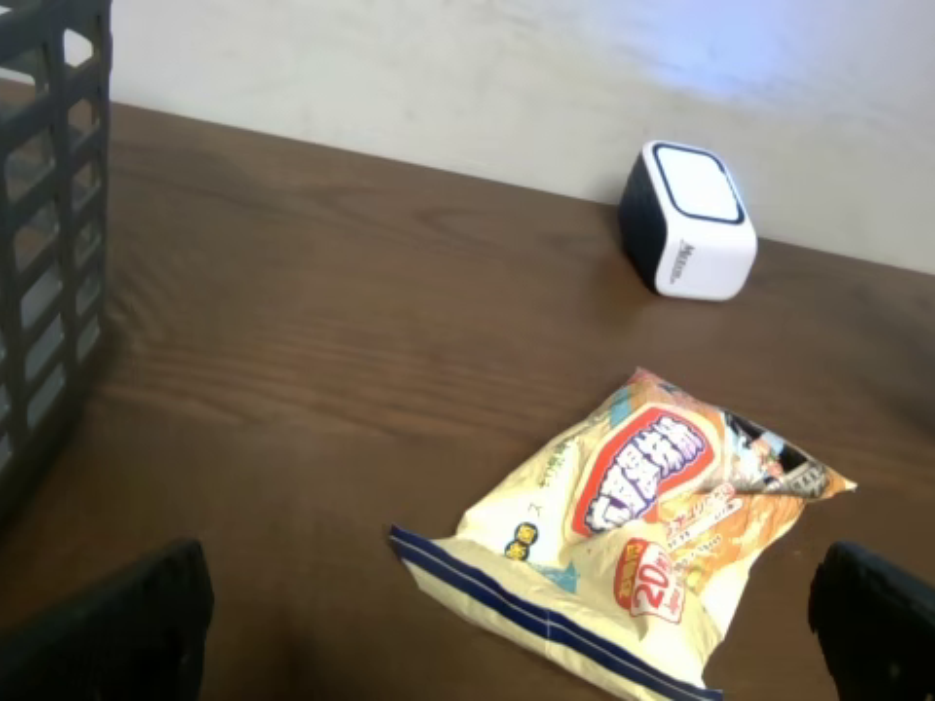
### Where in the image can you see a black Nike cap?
not in frame

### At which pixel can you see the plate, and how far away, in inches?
not found

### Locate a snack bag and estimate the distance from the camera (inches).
[661, 526], 10.7 inches

